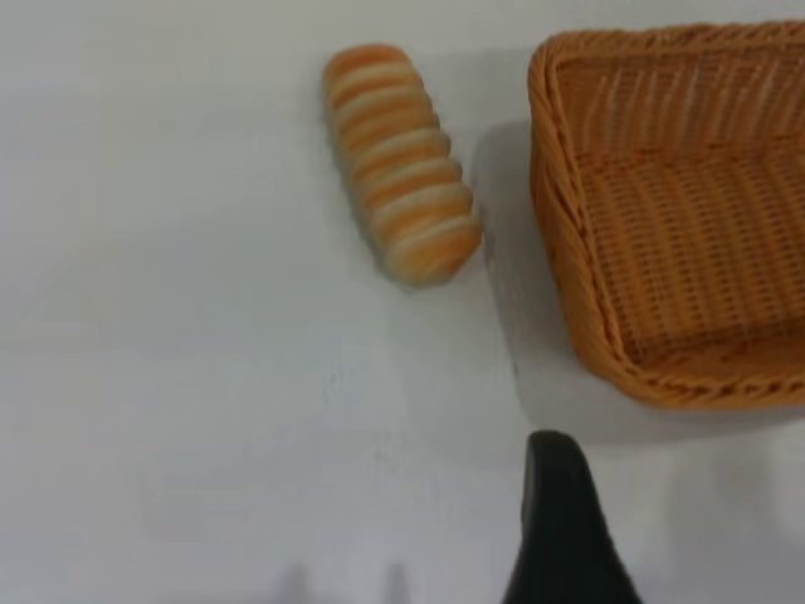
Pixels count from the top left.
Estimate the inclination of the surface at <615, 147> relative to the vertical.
roughly 29 degrees

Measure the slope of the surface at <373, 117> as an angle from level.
roughly 18 degrees

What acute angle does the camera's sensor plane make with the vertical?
roughly 67 degrees

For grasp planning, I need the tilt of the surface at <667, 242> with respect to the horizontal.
roughly 2 degrees

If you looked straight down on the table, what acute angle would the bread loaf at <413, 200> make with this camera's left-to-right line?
roughly 72 degrees

